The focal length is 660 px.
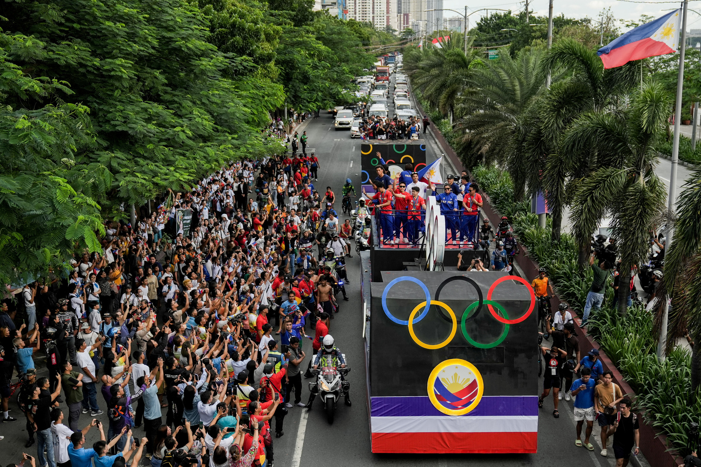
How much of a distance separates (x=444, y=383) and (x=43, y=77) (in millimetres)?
10142

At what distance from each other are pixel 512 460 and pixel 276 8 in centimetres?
4603

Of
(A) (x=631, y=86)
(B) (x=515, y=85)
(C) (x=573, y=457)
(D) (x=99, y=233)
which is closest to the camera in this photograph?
(C) (x=573, y=457)

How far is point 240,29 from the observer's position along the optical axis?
28.9 m

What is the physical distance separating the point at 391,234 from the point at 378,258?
722mm

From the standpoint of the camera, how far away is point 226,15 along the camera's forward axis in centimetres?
2862

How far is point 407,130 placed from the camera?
4216 centimetres

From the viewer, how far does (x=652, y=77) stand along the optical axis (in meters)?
17.0

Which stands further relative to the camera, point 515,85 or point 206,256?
point 515,85

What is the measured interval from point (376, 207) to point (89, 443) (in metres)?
8.34

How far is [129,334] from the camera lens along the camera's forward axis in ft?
43.6

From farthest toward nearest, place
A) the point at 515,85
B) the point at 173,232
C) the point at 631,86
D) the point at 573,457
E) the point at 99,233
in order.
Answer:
the point at 515,85 > the point at 173,232 > the point at 631,86 > the point at 99,233 > the point at 573,457

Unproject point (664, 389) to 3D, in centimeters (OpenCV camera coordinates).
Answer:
(522, 259, 1104)

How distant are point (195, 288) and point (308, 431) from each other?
494cm

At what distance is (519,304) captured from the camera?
10148 mm

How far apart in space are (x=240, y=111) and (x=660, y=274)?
43.5ft

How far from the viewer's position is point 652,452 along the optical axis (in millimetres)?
10430

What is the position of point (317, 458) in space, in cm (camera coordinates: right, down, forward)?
(-56, 375, 1110)

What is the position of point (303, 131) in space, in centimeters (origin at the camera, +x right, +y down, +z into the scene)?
(-380, -826, 5362)

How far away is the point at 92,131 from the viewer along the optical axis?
14953 mm

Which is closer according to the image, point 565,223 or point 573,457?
point 573,457

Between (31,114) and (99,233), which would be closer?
(31,114)

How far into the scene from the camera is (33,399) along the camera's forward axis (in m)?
10.2
